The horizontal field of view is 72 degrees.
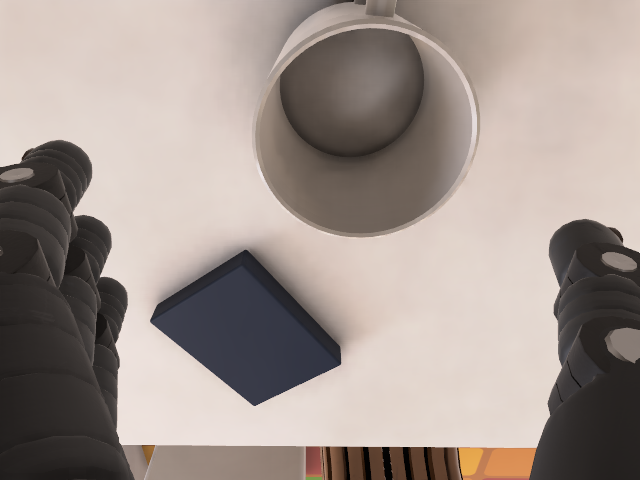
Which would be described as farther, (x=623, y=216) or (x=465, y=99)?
(x=623, y=216)

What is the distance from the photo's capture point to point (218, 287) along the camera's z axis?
0.305m

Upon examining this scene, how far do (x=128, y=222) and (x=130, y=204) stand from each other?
0.57 inches

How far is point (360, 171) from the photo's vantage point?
25.2 cm

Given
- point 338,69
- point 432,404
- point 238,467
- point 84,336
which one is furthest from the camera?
point 238,467

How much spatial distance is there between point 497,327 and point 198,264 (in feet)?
0.779

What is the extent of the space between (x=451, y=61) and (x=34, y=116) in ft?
0.780

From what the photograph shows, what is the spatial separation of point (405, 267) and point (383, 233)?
129 mm

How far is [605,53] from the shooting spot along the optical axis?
0.243 metres

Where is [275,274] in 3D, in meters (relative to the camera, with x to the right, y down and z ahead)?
(-0.033, 0.025, 0.325)

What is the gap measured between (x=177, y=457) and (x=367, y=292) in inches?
47.65

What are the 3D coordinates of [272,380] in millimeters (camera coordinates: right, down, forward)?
(-38, 113, 357)

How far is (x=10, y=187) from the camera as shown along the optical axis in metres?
0.091

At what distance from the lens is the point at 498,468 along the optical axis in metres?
1.710

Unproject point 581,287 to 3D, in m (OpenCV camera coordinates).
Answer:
(0.063, 0.011, 0.106)

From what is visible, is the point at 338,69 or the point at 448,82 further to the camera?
the point at 338,69

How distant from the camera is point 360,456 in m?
0.804

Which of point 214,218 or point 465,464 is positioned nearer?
point 214,218

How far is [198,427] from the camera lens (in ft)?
1.389

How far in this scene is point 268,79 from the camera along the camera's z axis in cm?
16.3

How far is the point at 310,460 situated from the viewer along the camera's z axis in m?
1.675

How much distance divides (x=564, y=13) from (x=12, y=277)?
0.271 m

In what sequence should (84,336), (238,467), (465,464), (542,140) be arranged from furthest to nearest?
(465,464) → (238,467) → (542,140) → (84,336)
